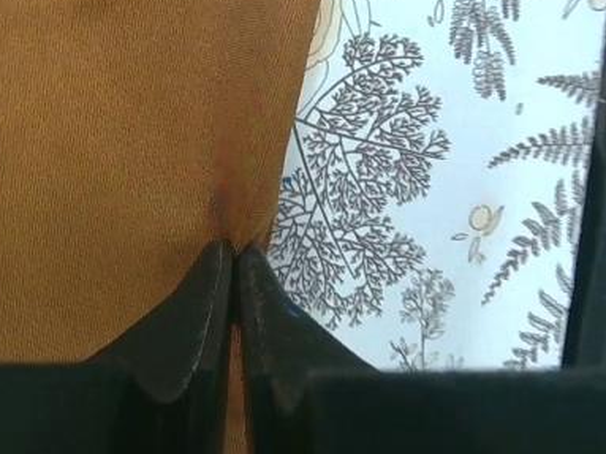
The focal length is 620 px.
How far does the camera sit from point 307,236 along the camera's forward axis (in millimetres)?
170

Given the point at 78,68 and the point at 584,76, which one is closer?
the point at 78,68

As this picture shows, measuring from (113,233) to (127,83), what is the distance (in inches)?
1.40

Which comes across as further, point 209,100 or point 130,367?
point 209,100

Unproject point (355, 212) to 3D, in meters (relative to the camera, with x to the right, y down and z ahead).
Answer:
(0.014, -0.004, 0.173)

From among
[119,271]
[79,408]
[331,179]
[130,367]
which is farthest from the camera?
[331,179]

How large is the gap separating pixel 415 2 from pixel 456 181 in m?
0.052

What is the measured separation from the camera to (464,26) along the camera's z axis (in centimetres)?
17.0

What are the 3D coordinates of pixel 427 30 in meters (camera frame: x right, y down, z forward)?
(0.033, -0.053, 0.167)

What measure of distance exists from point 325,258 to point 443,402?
5.50 inches

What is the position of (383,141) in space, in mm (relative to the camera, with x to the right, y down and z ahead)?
(22, -23, 171)

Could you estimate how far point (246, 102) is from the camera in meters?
0.144

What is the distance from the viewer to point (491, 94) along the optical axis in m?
0.180

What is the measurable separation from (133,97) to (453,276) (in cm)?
10.9

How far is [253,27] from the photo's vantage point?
0.458 feet

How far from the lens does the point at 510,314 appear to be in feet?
0.672

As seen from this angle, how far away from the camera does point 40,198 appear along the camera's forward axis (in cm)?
13.5

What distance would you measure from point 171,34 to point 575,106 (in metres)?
0.125

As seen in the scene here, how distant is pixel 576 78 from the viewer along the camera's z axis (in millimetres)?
190

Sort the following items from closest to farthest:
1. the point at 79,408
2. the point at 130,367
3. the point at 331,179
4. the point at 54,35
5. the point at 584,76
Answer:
the point at 79,408 → the point at 130,367 → the point at 54,35 → the point at 331,179 → the point at 584,76

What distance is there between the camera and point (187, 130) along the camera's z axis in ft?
0.467

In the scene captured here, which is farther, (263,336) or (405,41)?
(405,41)
